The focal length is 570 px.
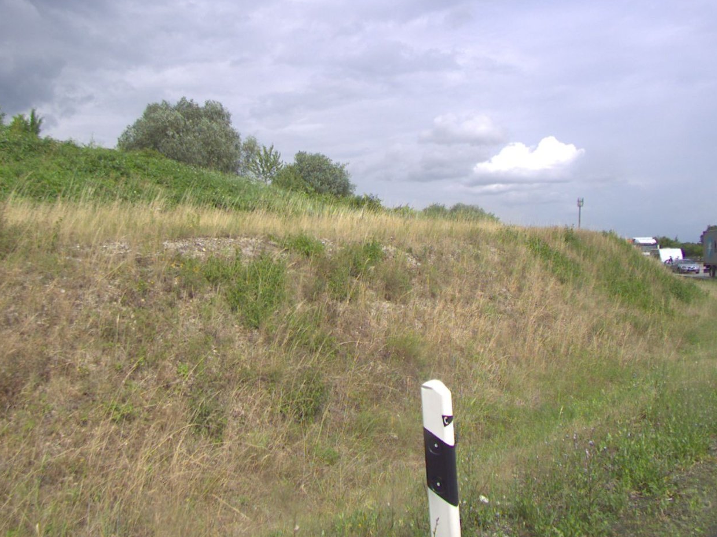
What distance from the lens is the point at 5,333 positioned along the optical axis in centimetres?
514

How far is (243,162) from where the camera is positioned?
6970 cm

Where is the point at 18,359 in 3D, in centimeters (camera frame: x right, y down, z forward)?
(-309, 80, 497)

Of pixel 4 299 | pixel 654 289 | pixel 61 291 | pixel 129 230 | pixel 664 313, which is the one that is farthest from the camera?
pixel 654 289

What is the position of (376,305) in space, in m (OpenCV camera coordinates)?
(0.26, 0.55, 8.88)

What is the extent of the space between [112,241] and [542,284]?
9700 mm

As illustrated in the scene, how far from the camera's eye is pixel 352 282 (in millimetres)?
8889

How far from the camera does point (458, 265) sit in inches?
462

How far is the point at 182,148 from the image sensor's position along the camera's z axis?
62.4 m

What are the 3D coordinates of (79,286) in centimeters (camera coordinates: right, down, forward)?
(-316, 19, 624)

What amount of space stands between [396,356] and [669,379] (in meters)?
3.91

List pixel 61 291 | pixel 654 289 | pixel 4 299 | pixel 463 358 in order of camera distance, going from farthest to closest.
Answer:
pixel 654 289
pixel 463 358
pixel 61 291
pixel 4 299

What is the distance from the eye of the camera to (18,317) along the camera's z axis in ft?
17.9

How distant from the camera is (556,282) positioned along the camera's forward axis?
573 inches

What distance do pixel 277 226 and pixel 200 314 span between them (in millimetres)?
3905

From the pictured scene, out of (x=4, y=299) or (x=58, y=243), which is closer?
(x=4, y=299)

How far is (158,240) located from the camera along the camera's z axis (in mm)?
7454

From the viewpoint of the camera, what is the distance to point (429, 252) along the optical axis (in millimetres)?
11937

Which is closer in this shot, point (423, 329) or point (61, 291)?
point (61, 291)

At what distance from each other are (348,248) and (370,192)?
3119 centimetres

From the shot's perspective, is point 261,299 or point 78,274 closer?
point 78,274

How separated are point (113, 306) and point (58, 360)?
1.13 m

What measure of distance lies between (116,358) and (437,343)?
15.9 ft
